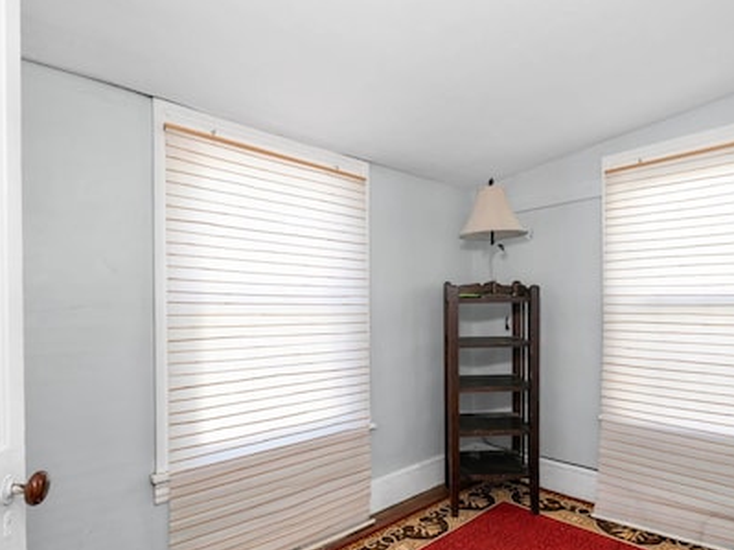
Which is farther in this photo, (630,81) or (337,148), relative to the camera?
(337,148)

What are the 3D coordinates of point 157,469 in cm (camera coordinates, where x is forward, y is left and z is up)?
(199, 87, -84)

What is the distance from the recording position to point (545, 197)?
9.63ft

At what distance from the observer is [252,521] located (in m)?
2.19

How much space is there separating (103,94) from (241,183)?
0.60 meters

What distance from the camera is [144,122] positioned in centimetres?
208

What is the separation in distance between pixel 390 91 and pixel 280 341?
1.34 meters

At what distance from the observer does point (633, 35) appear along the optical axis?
170cm

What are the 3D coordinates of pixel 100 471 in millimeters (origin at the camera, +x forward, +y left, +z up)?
(1887, 1029, -791)

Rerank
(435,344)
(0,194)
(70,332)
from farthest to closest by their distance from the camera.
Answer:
(435,344) → (70,332) → (0,194)

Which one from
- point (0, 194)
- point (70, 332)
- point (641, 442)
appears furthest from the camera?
point (641, 442)

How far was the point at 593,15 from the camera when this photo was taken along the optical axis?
1604mm

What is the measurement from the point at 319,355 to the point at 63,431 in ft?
3.72

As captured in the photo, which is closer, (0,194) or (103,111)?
(0,194)

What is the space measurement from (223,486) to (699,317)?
8.45ft

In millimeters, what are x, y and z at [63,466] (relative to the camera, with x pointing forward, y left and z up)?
(1817, 1115, -733)

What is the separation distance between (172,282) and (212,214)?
0.37m

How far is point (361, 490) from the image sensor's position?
2576 millimetres

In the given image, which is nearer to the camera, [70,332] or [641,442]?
[70,332]

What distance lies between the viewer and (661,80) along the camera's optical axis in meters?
2.00

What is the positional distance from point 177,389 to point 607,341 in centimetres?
234

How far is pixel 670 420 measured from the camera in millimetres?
2220

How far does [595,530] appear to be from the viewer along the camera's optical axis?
2.24m
